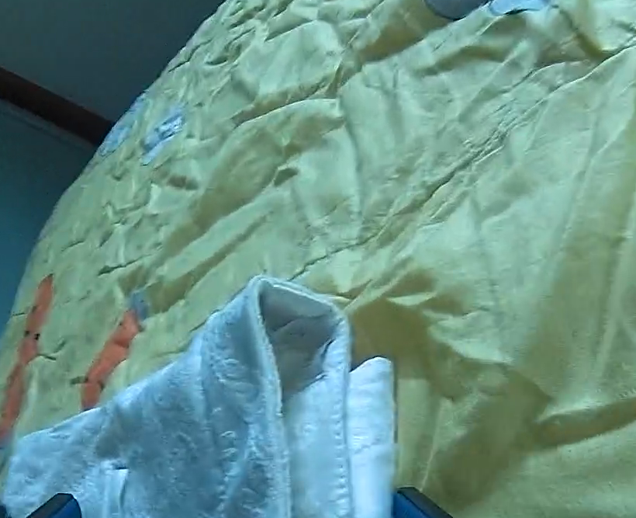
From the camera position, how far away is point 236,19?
48.4 cm

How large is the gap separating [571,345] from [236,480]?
9.0cm

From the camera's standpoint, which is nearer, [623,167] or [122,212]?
[623,167]

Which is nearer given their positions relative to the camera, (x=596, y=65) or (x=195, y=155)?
(x=596, y=65)

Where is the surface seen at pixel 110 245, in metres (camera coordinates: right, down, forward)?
(-0.171, -0.014, 0.461)

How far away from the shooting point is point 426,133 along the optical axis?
0.203m

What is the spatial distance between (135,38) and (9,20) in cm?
34.0

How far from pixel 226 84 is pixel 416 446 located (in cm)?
33.6

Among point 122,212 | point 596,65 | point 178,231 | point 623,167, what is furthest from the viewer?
point 122,212

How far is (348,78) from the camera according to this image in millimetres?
267

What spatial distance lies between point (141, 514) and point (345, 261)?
0.116 meters

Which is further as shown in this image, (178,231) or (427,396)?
(178,231)

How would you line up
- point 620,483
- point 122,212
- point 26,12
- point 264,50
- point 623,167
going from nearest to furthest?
point 620,483
point 623,167
point 264,50
point 122,212
point 26,12

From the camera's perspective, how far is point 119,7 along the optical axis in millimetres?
1279

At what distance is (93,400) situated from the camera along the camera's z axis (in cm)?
33.6

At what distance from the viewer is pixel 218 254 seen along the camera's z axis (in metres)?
0.290

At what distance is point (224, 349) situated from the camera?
15.8 centimetres

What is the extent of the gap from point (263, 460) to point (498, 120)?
0.126 metres

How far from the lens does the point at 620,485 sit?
10.0cm

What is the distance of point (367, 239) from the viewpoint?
0.203 m

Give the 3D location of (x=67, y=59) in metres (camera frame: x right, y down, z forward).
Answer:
(-0.634, -0.556, 1.377)

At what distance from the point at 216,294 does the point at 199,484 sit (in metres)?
0.128

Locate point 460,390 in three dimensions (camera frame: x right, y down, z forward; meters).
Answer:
(0.036, 0.032, 0.140)
